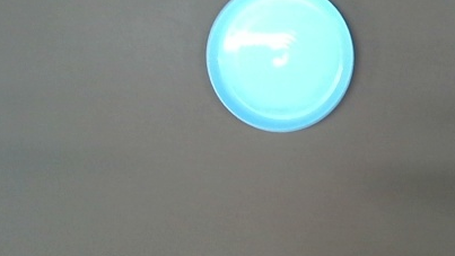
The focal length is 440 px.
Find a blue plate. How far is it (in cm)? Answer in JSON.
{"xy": [280, 58], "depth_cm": 56.1}
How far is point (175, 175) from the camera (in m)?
0.604
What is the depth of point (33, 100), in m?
0.619
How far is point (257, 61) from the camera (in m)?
0.566
